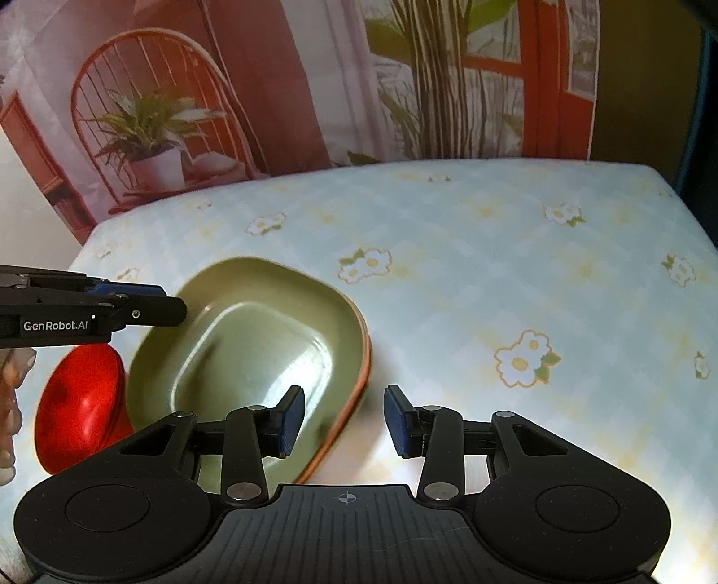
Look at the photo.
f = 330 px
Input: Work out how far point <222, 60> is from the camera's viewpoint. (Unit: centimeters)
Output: Estimated at 35.9 centimeters.
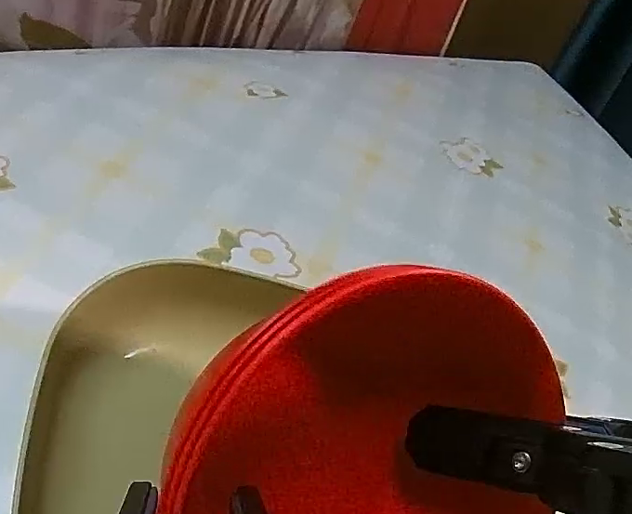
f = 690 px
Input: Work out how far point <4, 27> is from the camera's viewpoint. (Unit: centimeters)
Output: Estimated at 37.6 centimeters.
